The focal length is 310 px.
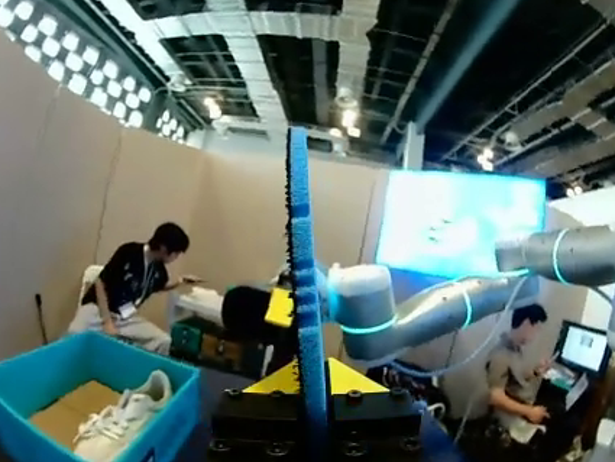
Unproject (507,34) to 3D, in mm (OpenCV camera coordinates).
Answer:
(2784, -2844, 2974)

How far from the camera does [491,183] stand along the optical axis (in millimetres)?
1578

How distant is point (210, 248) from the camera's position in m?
2.494

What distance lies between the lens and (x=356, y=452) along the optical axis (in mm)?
66

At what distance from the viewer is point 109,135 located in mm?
1841

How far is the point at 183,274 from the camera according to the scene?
250.9 centimetres

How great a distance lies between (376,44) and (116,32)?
455.7 centimetres

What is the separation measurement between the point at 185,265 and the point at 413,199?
75.58 inches

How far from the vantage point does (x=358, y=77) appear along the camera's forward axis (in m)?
4.856

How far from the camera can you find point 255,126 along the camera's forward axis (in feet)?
22.559

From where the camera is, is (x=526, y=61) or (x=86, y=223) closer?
(x=86, y=223)

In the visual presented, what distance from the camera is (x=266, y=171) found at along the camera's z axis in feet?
8.097

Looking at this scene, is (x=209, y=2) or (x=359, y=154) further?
(x=359, y=154)

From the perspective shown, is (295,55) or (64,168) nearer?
(64,168)

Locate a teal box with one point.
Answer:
(75, 432)

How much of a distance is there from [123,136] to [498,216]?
2.656 m

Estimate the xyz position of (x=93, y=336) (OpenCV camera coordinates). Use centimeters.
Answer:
(-50.7, 24.1, 56.0)

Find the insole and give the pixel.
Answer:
[298, 252]

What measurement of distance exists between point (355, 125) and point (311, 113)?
100.7 cm
